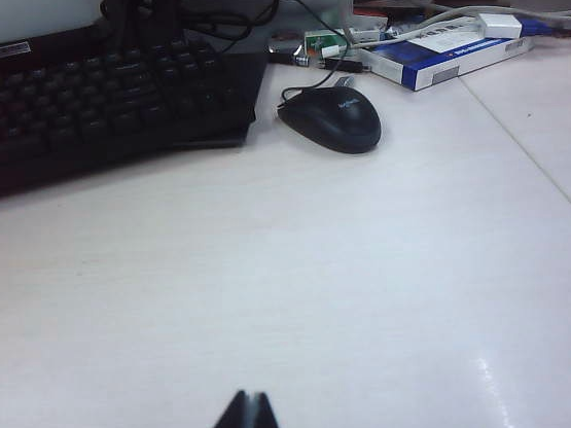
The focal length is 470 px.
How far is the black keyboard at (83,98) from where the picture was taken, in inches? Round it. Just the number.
16
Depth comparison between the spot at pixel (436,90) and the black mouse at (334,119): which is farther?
spot at pixel (436,90)
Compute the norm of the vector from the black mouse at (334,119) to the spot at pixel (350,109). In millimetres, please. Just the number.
16
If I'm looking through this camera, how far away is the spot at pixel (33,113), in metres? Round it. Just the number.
0.39
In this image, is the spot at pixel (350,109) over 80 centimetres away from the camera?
no
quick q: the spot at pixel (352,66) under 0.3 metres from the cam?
no
